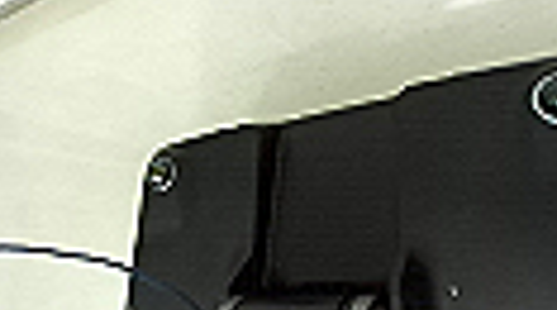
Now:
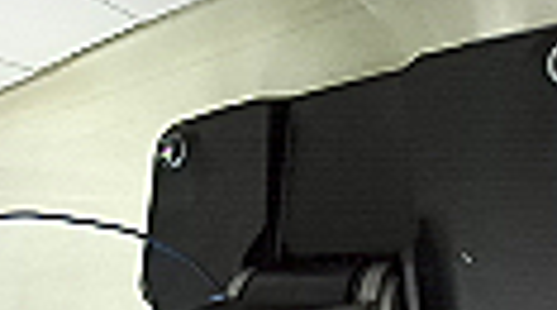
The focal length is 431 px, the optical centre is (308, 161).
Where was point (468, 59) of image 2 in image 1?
[457, 90]
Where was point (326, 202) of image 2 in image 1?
[314, 230]
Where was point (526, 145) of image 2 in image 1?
[511, 178]
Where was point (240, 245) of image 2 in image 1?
[226, 273]
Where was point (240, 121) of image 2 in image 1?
[231, 146]
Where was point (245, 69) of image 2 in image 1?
[237, 93]
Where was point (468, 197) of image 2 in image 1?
[455, 229]
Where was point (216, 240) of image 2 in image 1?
[202, 267]
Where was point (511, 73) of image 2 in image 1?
[497, 108]
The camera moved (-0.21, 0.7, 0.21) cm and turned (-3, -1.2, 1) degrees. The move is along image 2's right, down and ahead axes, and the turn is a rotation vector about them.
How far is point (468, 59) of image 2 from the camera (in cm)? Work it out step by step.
In image 1: (457, 90)
Lens distortion: small
With the camera's turn undone = (457, 90) rotated by (3, 1.2, -1) degrees = (467, 63)
Parallax in y = 63 − 59 = 4 px, too small to triangulate
Depth ≈ 45.3 cm
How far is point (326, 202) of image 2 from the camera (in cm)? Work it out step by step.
In image 1: (314, 230)
Lens distortion: small
With the camera's turn undone = (314, 230) rotated by (3, 1.2, -1) degrees = (324, 207)
Parallax in y = 207 − 202 = 5 px, too small to triangulate
Depth ≈ 54.6 cm
